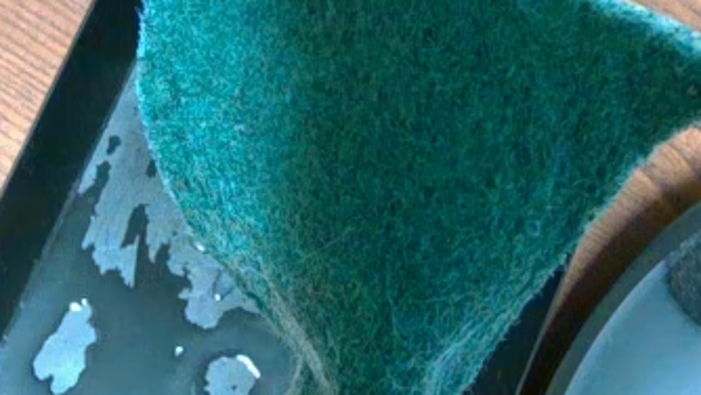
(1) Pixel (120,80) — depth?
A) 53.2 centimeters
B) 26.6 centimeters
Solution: B
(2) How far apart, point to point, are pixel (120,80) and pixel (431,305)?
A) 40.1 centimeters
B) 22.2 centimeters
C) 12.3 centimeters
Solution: B
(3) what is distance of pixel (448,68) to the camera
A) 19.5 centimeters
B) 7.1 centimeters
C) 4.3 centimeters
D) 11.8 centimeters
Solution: B
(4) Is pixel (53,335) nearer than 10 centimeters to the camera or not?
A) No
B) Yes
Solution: A
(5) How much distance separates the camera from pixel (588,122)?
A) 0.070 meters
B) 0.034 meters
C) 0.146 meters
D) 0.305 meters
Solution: A
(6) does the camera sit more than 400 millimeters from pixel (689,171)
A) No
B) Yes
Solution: A
